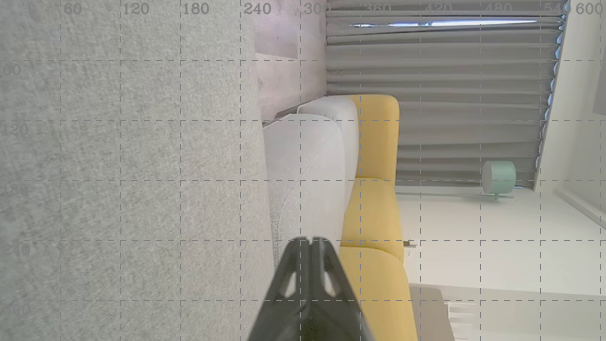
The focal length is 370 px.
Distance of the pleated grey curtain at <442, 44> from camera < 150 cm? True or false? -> False
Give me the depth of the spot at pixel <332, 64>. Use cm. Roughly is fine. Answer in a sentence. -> In this image, the depth of the spot at pixel <332, 64> is roughly 365 cm.
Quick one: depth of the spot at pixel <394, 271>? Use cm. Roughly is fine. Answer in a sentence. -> The range from the camera to the spot at pixel <394, 271> is 154 cm.
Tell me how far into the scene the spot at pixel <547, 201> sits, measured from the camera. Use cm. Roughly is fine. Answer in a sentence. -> The photo places the spot at pixel <547, 201> at a depth of 325 cm.
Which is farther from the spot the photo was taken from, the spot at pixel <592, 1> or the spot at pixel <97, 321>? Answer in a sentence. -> Out of the spot at pixel <592, 1> and the spot at pixel <97, 321>, the one further from the camera is the spot at pixel <592, 1>.
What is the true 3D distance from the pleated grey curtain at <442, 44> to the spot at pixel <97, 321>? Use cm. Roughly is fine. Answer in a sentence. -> The spot at pixel <97, 321> lies at a distance from the pleated grey curtain at <442, 44> of about 376 cm.
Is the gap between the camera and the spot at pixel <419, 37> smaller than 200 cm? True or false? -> False
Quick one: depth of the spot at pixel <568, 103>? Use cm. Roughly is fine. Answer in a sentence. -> In camera coordinates, the spot at pixel <568, 103> has a depth of 329 cm.
